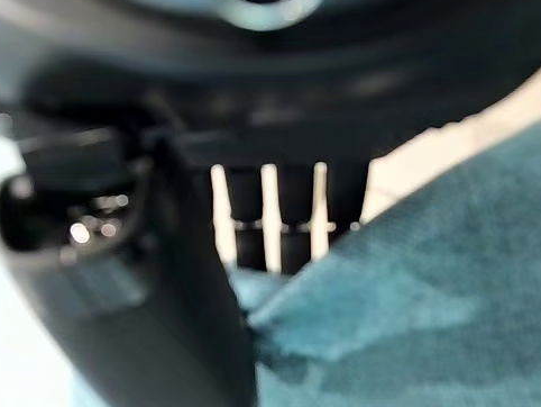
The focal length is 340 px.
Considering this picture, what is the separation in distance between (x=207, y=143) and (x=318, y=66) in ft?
0.085

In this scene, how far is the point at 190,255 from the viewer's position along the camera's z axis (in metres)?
0.067

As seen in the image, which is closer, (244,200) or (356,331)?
(356,331)

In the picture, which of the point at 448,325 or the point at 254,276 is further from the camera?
the point at 254,276

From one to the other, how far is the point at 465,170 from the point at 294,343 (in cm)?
7.0

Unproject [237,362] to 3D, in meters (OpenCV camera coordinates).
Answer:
(-0.008, 0.039, 0.081)

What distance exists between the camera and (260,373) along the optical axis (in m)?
0.103

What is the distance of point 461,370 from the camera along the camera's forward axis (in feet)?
0.281

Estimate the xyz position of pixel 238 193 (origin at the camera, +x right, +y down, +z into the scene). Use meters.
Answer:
(-0.013, -0.004, 0.137)

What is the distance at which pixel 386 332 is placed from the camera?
0.309 ft

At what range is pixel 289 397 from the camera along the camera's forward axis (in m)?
0.100

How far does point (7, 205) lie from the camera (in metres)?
0.061

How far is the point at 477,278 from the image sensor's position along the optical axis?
8.8 centimetres

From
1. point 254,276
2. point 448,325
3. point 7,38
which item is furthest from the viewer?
point 254,276

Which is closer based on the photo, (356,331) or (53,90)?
(53,90)

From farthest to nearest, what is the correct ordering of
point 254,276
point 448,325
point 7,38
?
point 254,276 → point 448,325 → point 7,38

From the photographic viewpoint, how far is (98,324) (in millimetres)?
60

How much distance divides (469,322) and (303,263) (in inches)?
2.92

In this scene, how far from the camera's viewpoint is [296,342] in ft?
0.327

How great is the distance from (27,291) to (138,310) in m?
0.018

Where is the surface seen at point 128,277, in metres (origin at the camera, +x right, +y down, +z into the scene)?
(-0.024, 0.013, 0.058)

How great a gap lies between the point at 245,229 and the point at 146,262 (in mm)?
91

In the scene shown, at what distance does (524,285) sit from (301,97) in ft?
0.261
